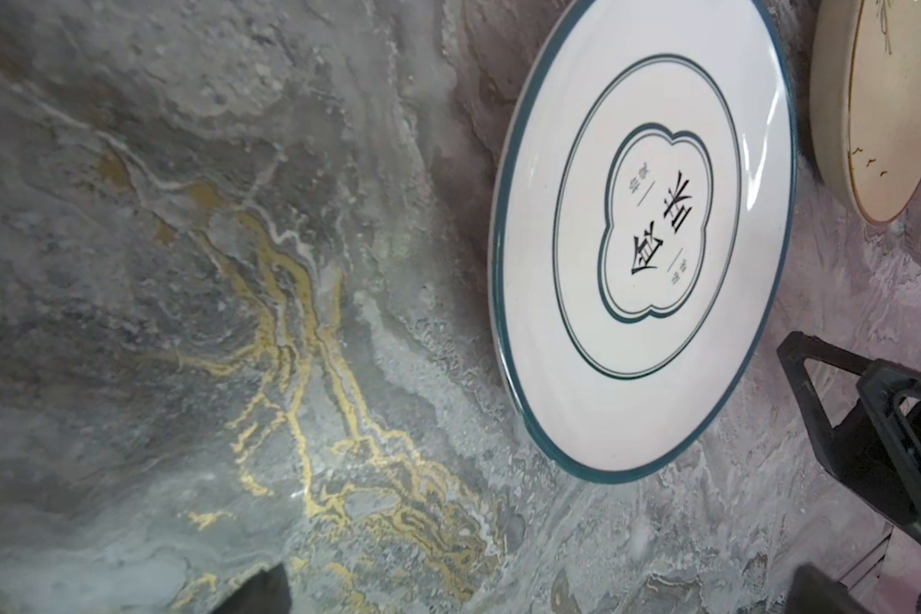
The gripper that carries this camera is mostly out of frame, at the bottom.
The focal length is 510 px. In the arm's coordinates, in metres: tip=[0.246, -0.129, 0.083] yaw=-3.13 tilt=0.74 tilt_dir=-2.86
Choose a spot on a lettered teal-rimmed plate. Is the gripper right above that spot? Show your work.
Lettered teal-rimmed plate: pixel (646, 181)
Where the gripper would land: (373, 437)
Offset right in the picture ≈ 0.114 m
Offset up in the picture ≈ 0.061 m
Picture right, in the arm's axes = (cos(yaw), sin(yaw)) = (cos(-3.13), sin(-3.13)) = (-1.000, -0.012)
Picture up, in the arm's axes = (-sin(yaw), cos(yaw)) = (0.012, -1.000)
Move = offset right × picture right + offset up × picture up = 0.114 × (-1.000, -0.012) + 0.061 × (0.012, -1.000) = (-0.113, -0.062) m
New position = tip + move = (0.246, -0.129) + (-0.113, -0.062) = (0.133, -0.191) m
Length of the move = √((-0.113)² + (-0.062)²) = 0.129 m
Lined up (within 0.02 m)? 0.129 ≥ 0.02, so no
